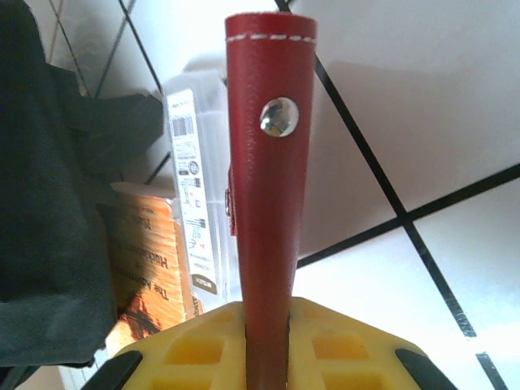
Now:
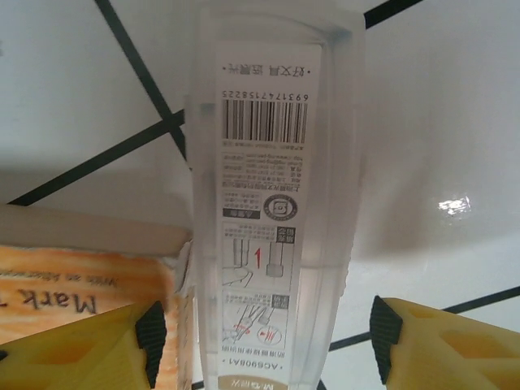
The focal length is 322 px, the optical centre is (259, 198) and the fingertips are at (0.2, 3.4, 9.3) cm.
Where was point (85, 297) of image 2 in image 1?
[147, 220]
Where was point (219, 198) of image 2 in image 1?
[177, 166]
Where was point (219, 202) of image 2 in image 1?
[177, 168]
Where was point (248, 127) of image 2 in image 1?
[179, 130]
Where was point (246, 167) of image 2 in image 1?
[181, 149]
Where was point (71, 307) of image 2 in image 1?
[143, 225]
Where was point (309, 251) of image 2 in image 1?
[207, 191]
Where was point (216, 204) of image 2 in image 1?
[176, 169]
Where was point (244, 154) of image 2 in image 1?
[180, 143]
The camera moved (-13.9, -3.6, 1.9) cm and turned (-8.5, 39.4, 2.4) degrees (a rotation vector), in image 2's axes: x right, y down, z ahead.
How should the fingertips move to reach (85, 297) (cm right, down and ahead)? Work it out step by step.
Same point in image 1: (147, 220)
Lens distortion: small
With the camera's turn undone = (147, 220) rotated by (8.5, -39.4, -2.4) degrees = (-267, 184)
Shift in x = -267 - 85 = -352 px
Pixels from centre = -267 - 259 = -526 px
Depth = (focal length · move right - pixels from centre · move ahead) / shift = (322 · (-13.9) - (-526) · 1.9) / (-352) = (-4475.8 - (-999.4)) / (-352) = -3476.4 / (-352) = 9.9 cm
Right of the camera = (x - centre x) · depth / focal length = (85 - 259) · 9.9 / 322 = -5.3 cm
Down from the camera = (y - centre y) · depth / focal length = (297 - 198) · 9.9 / 322 = 3.0 cm
Offset = (right, down, depth) - fingertips = (-5.3, 3.0, 9.9) - (0.2, 3.4, 9.3) = (-5.5, -0.4, 0.6) cm
Between the fingers? no
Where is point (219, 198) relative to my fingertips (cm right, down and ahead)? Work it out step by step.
Same point in image 1: (177, 166)
Lens distortion: small
With the camera's turn undone = (177, 166) rotated by (8.5, -39.4, -2.4) degrees = (-196, 89)
Shift in x = -196 - 219 = -415 px
Pixels from centre = -196 - 259 = -455 px
Depth = (focal length · move right - pixels from centre · move ahead) / shift = (322 · (-13.9) - (-455) · 1.9) / (-415) = (-4475.8 - (-864.5)) / (-415) = -3611.3 / (-415) = 8.7 cm
Right of the camera = (x - centre x) · depth / focal length = (219 - 259) · 8.7 / 322 = -1.1 cm
Down from the camera = (y - centre y) · depth / focal length = (198 - 198) · 8.7 / 322 = 0.0 cm
Offset = (right, down, depth) - fingertips = (-1.1, 0.0, 8.7) - (0.2, 3.4, 9.3) = (-1.3, -3.4, -0.6) cm
Between the fingers? no
